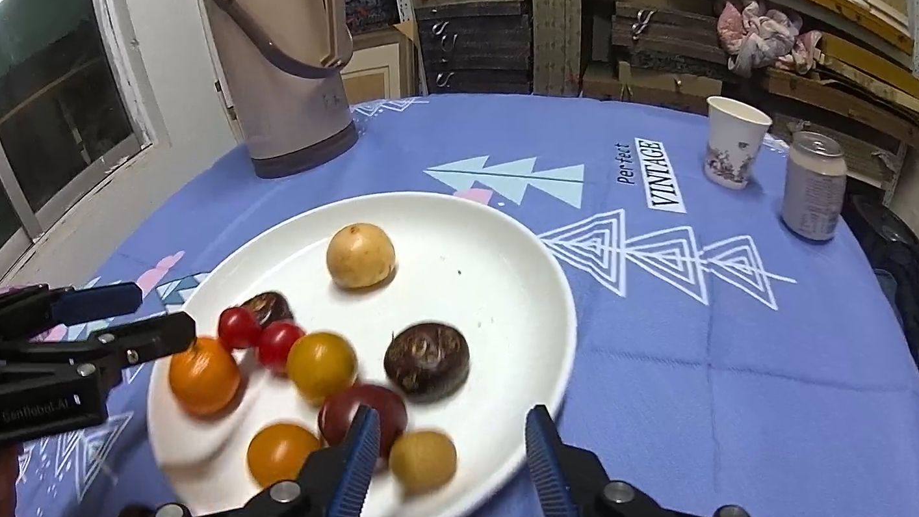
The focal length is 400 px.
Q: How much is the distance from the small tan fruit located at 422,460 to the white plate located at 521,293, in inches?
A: The distance is about 4.8 inches.
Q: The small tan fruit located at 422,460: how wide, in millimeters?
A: My estimate is 28 millimeters.
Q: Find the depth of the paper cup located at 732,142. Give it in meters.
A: I'd estimate 0.293 meters.
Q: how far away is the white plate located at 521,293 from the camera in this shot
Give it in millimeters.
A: 234 millimeters, roughly.
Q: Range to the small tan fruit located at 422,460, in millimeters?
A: 152 millimeters or so.
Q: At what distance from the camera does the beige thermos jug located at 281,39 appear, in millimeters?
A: It's 348 millimeters away.
